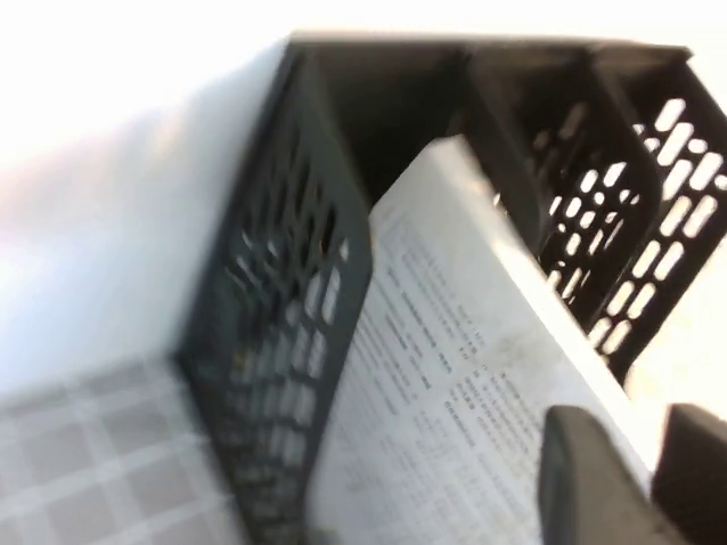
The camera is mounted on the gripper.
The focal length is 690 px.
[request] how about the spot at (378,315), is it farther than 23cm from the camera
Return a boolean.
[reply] True
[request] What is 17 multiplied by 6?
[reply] 17 multiplied by 6 is 102.
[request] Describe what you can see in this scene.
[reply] A black rack with slotted walls holds a pale book or stack of pages covered in printed text. A grey surface with a lighter grid pattern is at the lower left, and the background is mostly bright white. Dark gripper fingers show at the lower right.
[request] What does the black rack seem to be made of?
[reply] Plastic, by the look of it
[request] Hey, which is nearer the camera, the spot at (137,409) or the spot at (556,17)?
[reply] From the camera's viewpoint, the closer of the spot at (137,409) and the spot at (556,17) is the spot at (556,17).
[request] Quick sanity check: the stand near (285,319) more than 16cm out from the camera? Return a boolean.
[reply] True
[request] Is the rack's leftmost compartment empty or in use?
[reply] In use
